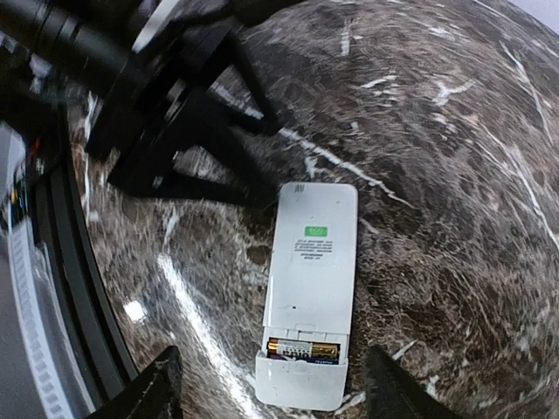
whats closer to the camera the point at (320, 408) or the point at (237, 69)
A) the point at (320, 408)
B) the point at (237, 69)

A

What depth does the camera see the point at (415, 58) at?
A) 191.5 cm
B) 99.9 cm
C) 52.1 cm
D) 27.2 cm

D

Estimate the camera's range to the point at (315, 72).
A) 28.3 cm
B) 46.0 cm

A

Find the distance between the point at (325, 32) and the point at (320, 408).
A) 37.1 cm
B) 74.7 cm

A

